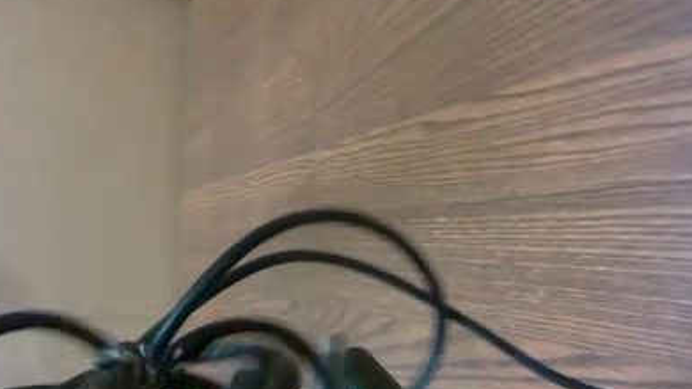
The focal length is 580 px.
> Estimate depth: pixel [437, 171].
0.457 m or so.
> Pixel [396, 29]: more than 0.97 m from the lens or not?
no
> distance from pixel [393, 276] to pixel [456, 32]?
It's about 0.200 m.
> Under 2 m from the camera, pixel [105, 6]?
yes
